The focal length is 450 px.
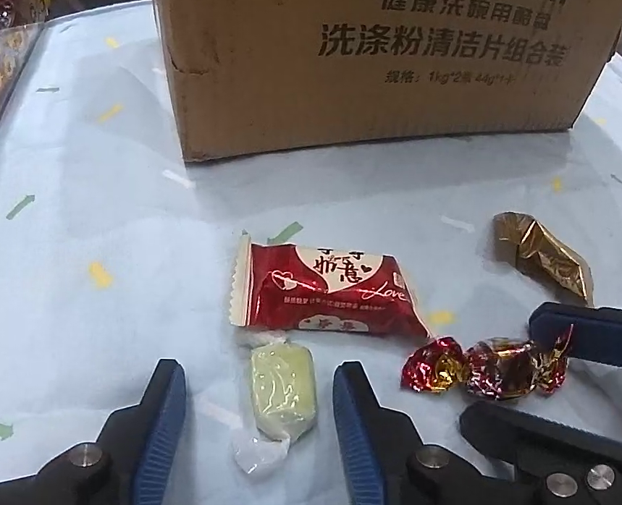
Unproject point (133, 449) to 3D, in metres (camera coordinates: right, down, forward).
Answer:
(-0.034, 0.039, 0.077)

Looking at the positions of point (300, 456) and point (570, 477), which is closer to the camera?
point (570, 477)

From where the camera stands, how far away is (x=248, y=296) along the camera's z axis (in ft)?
0.423

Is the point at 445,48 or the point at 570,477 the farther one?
the point at 445,48

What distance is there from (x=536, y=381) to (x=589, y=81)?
0.186m

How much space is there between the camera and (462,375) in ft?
0.411

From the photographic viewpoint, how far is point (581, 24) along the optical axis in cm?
17.2

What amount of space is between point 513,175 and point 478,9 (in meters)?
0.083

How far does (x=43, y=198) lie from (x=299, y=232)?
10.7cm

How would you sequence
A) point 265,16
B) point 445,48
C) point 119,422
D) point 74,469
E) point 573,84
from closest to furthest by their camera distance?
point 74,469
point 119,422
point 265,16
point 445,48
point 573,84

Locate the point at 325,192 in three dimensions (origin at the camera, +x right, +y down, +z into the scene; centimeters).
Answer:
(0.6, -2.4, 17.7)

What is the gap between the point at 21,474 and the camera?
0.311 ft

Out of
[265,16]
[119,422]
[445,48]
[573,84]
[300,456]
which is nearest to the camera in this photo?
[119,422]

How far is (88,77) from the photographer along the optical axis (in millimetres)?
220

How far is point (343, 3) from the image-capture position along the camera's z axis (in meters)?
0.138

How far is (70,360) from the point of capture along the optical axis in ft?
0.393

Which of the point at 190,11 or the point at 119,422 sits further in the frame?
the point at 190,11

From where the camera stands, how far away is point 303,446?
11.4 centimetres

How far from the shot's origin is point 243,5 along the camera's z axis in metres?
0.128

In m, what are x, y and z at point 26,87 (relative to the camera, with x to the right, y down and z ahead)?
(-0.166, -0.101, 0.212)

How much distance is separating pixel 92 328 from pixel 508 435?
0.420 ft

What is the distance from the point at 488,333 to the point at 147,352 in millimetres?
113

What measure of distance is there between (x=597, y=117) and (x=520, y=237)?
0.191 meters
